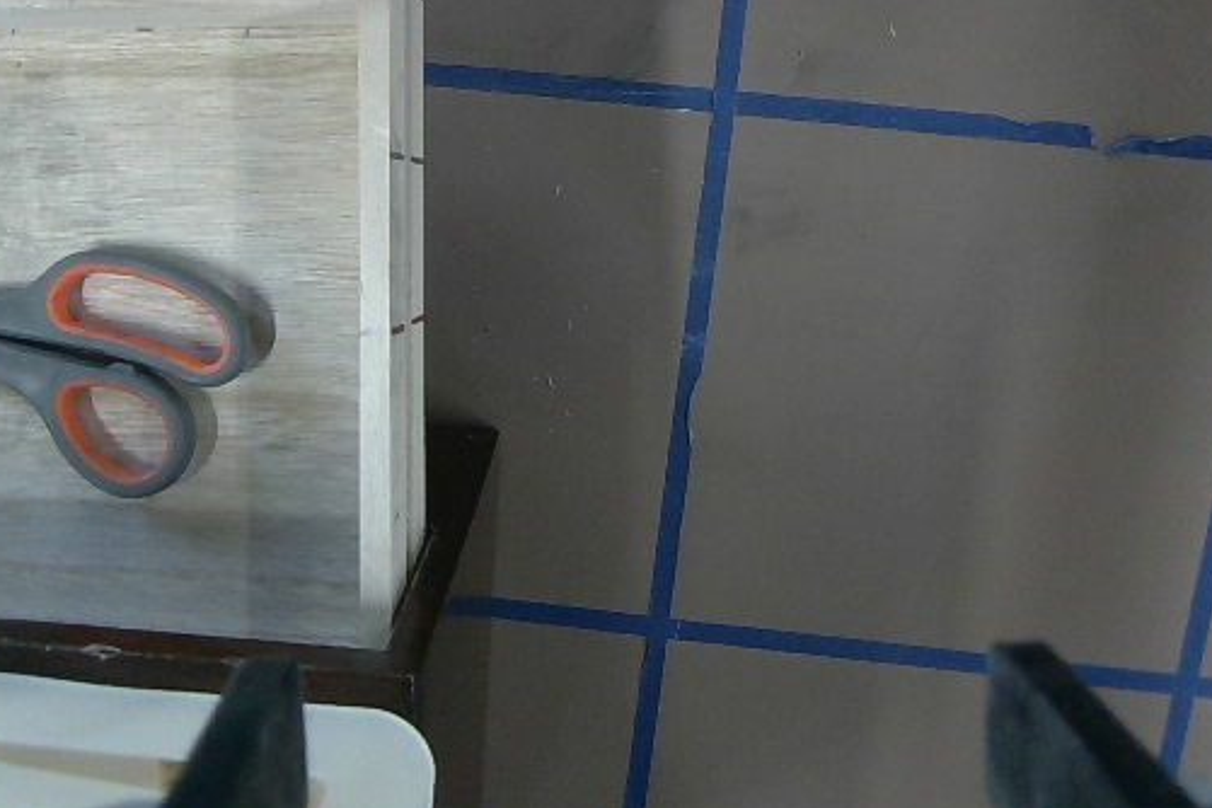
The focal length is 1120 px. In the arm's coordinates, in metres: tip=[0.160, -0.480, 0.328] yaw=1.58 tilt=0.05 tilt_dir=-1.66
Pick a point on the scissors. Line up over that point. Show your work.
Scissors: pixel (95, 339)
Where the gripper would land: (623, 320)
Offset right in the picture ≈ -0.175 m
Offset up in the picture ≈ 0.017 m
Picture right, in the arm's axes = (cos(yaw), sin(yaw)) = (cos(1.58), sin(1.58)) = (-0.009, 1.000)
Picture up, in the arm's axes = (-sin(yaw), cos(yaw)) = (-1.000, -0.009)
Move = offset right * picture right + offset up * picture up = -0.175 * (-0.009, 1.000) + 0.017 * (-1.000, -0.009) = (-0.015, -0.175) m
Goal = tip + move = (0.160, -0.480) + (-0.015, -0.175) = (0.145, -0.655) m
Length of the move = sqrt((-0.015)^2 + (-0.175)^2) = 0.176 m
Lined up before moving (within 0.02 m)? 0.176 >= 0.02, so no
